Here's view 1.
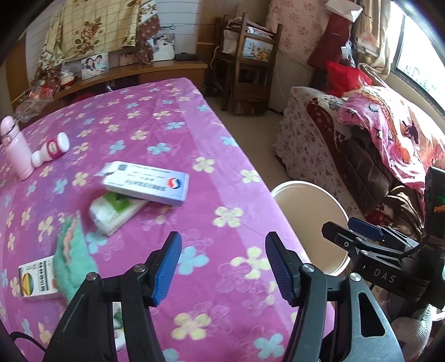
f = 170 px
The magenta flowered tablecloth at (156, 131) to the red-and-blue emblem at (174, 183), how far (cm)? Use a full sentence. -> Going straight from the magenta flowered tablecloth at (156, 131) to the red-and-blue emblem at (174, 183) covers 19.1 centimetres.
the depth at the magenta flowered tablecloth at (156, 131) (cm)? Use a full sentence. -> From the lens, the magenta flowered tablecloth at (156, 131) is about 34.0 centimetres away.
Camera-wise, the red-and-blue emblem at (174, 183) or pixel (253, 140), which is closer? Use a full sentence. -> From the camera's viewpoint, the closer of the red-and-blue emblem at (174, 183) and pixel (253, 140) is the red-and-blue emblem at (174, 183).
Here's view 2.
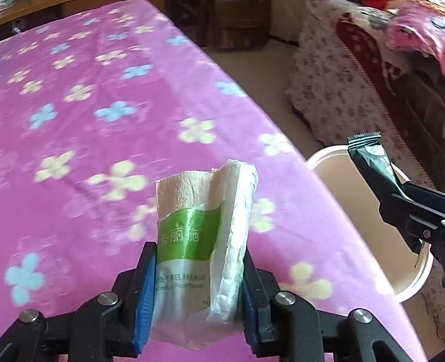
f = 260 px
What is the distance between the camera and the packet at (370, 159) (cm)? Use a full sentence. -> The packet at (370, 159) is at a depth of 14.7 centimetres.
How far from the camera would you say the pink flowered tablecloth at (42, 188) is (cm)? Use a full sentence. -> The distance from the camera to the pink flowered tablecloth at (42, 188) is 19.7 centimetres.
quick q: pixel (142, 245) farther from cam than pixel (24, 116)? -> no
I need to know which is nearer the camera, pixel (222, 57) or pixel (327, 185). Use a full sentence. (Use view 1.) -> In the depth comparison of pixel (222, 57) and pixel (327, 185), the closer one is pixel (327, 185).
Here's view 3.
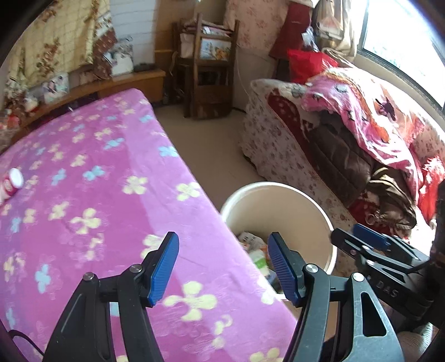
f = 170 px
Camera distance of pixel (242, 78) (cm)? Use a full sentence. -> Pixel (242, 78) has a depth from the camera of 127.5 centimetres.
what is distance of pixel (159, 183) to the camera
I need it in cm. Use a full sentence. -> The photo places pixel (159, 183) at a depth of 24.3 centimetres.
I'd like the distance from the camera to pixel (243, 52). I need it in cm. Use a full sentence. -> Pixel (243, 52) sits 112.1 centimetres from the camera.
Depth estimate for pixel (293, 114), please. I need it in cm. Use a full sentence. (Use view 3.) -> The distance from the camera to pixel (293, 114) comes out to 57.2 centimetres.
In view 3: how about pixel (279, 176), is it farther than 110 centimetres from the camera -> no
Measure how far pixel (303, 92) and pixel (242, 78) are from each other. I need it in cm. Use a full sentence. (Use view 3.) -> Between pixel (303, 92) and pixel (242, 78), the distance is 95.2 centimetres.
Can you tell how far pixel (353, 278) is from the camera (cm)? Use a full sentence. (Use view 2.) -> The photo places pixel (353, 278) at a depth of 18.8 centimetres.
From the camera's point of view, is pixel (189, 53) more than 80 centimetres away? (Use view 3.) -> yes
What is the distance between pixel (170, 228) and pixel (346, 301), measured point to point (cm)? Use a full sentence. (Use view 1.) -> The straight-line distance between pixel (170, 228) and pixel (346, 301) is 20.3 centimetres.
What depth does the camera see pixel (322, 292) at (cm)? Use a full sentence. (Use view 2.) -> From the lens, pixel (322, 292) is about 17.9 centimetres away.
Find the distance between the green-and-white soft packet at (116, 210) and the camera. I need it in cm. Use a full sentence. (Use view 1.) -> The camera sees the green-and-white soft packet at (116, 210) at a depth of 19.5 centimetres.
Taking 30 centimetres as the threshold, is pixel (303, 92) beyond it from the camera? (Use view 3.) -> yes
